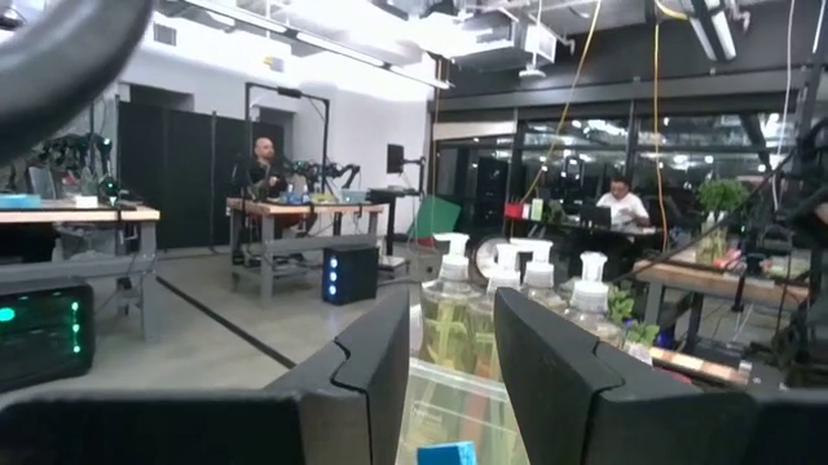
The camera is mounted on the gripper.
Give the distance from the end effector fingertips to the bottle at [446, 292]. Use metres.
0.290 m.
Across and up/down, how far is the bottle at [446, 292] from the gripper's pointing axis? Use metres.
Right by 0.017 m, then down by 0.130 m.
